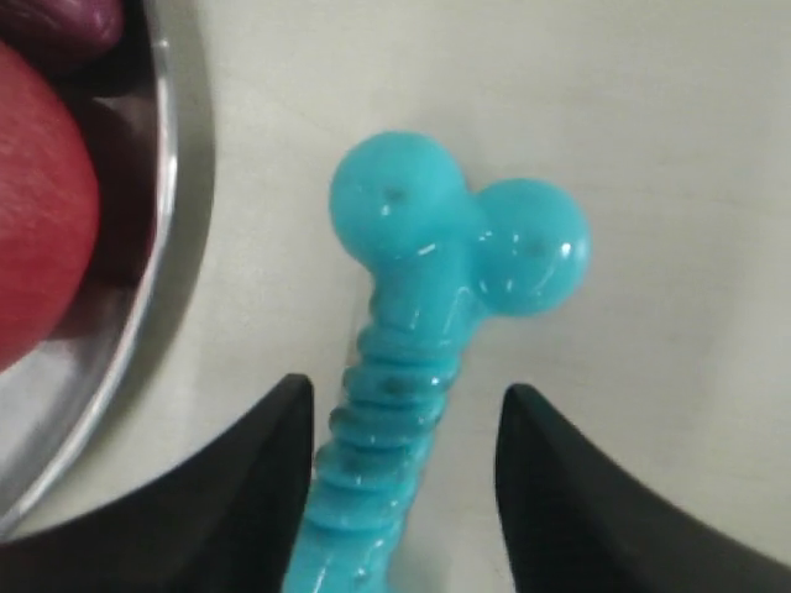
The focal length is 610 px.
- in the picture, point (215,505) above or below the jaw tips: below
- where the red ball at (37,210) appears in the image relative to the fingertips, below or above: above
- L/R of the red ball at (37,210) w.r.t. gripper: left
